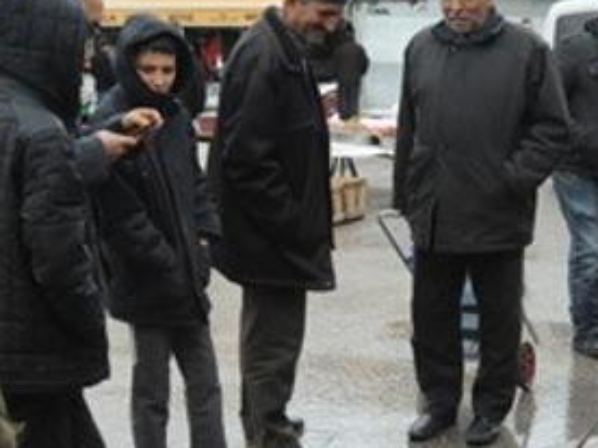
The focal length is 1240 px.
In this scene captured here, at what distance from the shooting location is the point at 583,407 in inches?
234

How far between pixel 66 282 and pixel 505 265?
8.14 ft

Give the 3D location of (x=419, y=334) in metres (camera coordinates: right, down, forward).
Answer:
(0.55, 0.50, 5.57)

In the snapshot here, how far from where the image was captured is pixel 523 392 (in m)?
6.17

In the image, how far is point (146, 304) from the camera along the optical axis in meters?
4.56

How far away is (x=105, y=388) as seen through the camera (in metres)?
6.60

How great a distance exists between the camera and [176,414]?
610cm

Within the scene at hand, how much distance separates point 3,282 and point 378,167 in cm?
1394

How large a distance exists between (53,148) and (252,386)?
6.96 feet

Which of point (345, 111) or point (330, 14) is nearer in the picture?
point (330, 14)

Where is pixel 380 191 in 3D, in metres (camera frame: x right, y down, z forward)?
(0.96, -0.37, 14.48)

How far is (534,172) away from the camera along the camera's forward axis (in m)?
5.18

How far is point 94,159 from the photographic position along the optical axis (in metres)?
3.86

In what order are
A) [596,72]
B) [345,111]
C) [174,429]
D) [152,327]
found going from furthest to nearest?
1. [345,111]
2. [596,72]
3. [174,429]
4. [152,327]

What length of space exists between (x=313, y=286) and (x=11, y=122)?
6.32 ft

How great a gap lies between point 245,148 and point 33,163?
162cm

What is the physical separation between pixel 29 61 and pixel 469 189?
231cm

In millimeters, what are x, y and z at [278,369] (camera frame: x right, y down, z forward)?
(-85, 613, 5196)

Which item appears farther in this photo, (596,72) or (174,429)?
(596,72)

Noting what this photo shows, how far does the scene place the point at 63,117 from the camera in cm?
356

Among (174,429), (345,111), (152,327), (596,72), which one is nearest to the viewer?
(152,327)

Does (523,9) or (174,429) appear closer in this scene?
(174,429)

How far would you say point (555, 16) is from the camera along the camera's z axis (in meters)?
13.7
